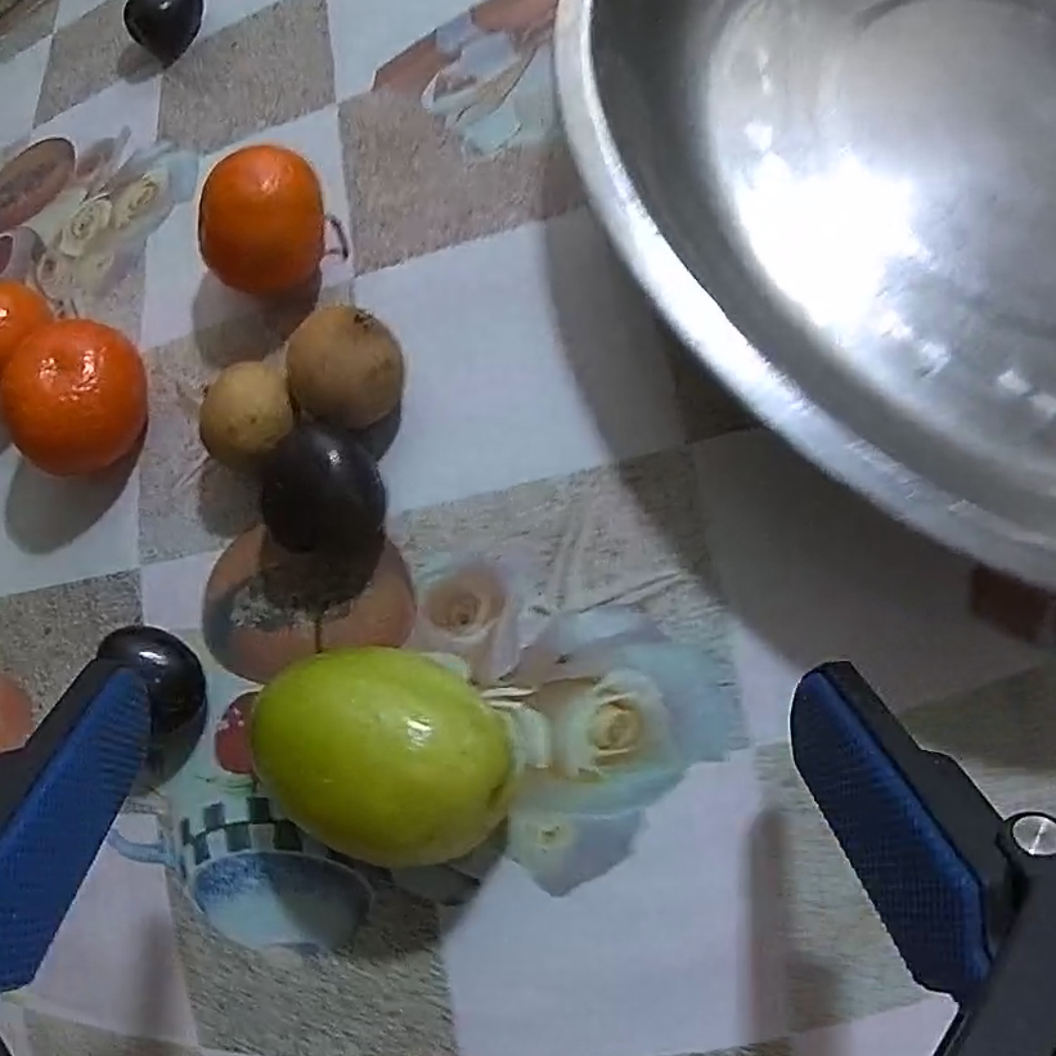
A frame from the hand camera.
Prompt: Nudging the small dark round fruit seen at (322, 486) so it sits further from the image's vertical centre line means moving it which way, right or left?
Response: left

Prompt: To turn away from the shiny metal dish seen at (1015, 191), should the wrist camera pan left or right?
Response: left

